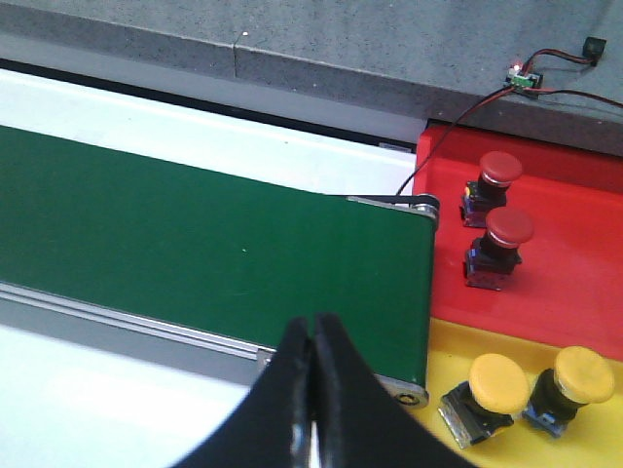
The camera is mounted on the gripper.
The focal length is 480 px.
[request] If someone slid the yellow tray at (591, 444) over to the red tray at (561, 299), would it travel up or down in the frame?
[reply] up
[request] Is the round red button at (509, 224) too wide for the robot's fingers, which open to 10 mm? Write 1 for yes and 0 for no.
[reply] 1
[request] The gripper's maximum opening is 20 mm. Is the yellow button at (498, 382) too wide to go between the fingers? Write 1 for yes and 0 for no.
[reply] 1
[request] In this photo, would you say the round red button at (509, 224) is down or up from the red tray at (561, 299)?
[reply] up
[request] which way does the yellow button at (498, 382) move in the image to get to the red tray at (561, 299), up or down?
[reply] up
